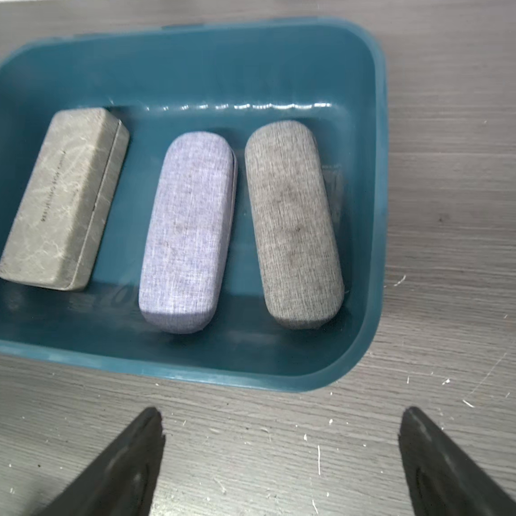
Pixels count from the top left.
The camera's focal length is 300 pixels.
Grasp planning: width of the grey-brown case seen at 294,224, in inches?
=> 2.2 inches.
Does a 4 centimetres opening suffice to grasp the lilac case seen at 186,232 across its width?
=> Nope.
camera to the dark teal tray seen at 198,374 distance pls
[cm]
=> 16.8 centimetres.
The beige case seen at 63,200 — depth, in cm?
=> 24.8 centimetres.
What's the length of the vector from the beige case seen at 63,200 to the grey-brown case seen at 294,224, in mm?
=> 195 millimetres.
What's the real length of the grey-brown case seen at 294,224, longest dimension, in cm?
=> 15.0 centimetres.
